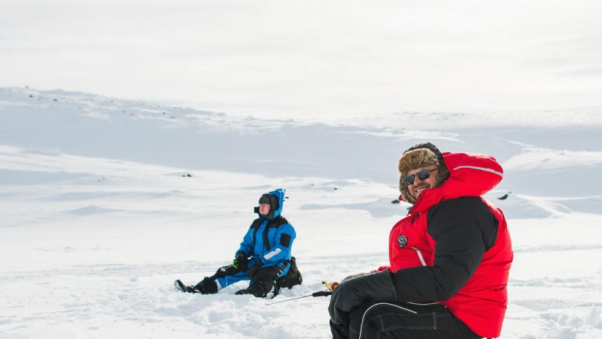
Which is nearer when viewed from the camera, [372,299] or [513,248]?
[372,299]

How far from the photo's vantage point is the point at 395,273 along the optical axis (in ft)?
11.2

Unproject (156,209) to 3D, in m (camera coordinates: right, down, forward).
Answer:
(-4.90, 1.35, 22.76)

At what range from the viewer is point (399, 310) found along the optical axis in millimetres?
3545

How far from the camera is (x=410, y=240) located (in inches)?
144

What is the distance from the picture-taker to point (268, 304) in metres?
6.85

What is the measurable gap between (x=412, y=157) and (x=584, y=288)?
5184 millimetres

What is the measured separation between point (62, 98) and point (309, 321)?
210 ft

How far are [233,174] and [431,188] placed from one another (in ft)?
116

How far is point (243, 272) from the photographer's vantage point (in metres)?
8.01

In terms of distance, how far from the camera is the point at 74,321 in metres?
6.32

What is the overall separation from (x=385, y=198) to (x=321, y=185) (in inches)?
222

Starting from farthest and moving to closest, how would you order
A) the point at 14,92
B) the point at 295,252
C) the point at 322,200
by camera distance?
the point at 14,92 > the point at 322,200 > the point at 295,252

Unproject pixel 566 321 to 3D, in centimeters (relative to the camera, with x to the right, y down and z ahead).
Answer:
(222, 127, 531)

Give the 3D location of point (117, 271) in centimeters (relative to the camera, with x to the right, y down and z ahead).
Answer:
(-298, 166, 1099)

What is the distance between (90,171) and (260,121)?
33.4 meters

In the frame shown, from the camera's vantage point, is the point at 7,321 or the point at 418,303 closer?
the point at 418,303

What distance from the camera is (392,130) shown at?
2405 inches

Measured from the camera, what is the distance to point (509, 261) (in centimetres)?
359

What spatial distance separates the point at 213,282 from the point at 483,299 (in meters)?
4.73

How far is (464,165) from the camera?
11.1ft

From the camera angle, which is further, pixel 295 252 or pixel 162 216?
pixel 162 216

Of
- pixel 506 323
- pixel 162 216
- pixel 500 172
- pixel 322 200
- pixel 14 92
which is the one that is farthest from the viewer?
pixel 14 92
